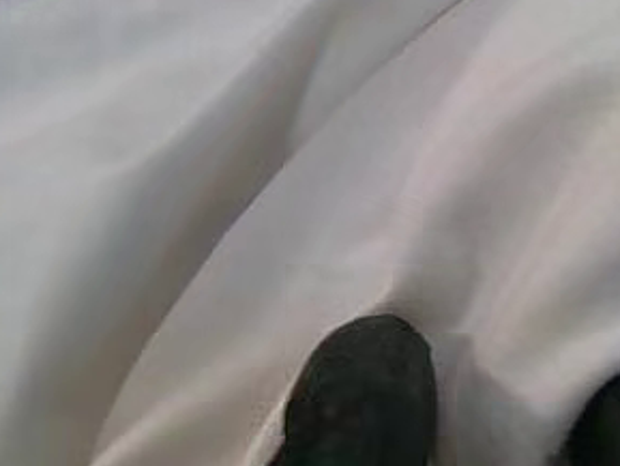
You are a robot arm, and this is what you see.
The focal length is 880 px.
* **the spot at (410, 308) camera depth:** 10.0 cm
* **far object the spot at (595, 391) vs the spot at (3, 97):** the spot at (3, 97)
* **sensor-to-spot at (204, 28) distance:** 14.1 cm
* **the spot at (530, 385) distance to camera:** 8.4 cm
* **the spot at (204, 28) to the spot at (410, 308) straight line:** 6.4 cm
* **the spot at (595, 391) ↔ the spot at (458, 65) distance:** 5.6 cm
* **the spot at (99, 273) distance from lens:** 12.1 cm
